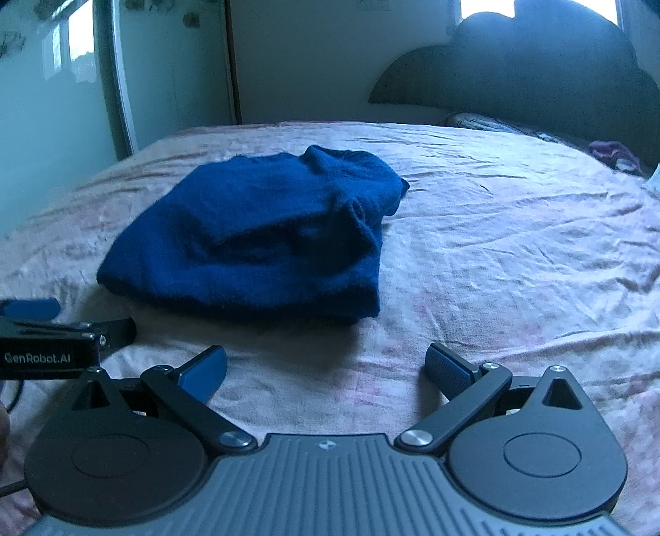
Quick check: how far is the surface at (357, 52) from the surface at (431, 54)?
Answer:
35.5cm
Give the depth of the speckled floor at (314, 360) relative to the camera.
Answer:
No speckled floor in view
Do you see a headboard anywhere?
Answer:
Yep
